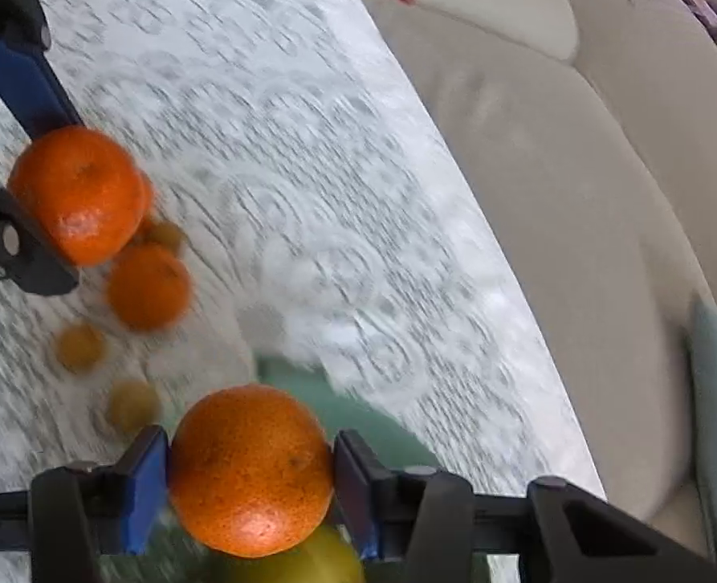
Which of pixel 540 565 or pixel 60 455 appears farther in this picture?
pixel 60 455

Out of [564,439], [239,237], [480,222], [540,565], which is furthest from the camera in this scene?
[480,222]

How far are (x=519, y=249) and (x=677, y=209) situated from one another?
65.9 cm

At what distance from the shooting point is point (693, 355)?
66.9cm

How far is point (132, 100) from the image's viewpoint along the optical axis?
369mm

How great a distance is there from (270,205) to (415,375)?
0.490ft

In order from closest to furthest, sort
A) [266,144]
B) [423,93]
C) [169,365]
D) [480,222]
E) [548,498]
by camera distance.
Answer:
[548,498]
[169,365]
[266,144]
[480,222]
[423,93]

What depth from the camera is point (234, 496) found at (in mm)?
128

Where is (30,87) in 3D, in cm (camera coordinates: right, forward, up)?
(-9.0, 14.4, 5.9)

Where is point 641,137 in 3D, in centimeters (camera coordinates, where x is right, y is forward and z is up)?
(57.0, 107.0, 29.7)

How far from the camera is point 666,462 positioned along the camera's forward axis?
0.595 meters

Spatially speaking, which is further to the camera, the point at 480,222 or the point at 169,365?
the point at 480,222

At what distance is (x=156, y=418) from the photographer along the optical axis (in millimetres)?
262

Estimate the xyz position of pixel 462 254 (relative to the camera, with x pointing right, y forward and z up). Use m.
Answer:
(0.089, 0.505, 0.031)

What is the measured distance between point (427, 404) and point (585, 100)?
79.5 centimetres

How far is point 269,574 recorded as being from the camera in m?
0.224

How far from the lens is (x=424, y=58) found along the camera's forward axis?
0.671 meters

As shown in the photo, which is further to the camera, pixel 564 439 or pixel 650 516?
pixel 650 516

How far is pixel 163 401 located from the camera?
0.941 feet

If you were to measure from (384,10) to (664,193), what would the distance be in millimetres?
671

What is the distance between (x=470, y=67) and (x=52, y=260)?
68.1 centimetres

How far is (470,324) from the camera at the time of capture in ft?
1.529

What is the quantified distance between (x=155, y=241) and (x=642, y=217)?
2.418 feet
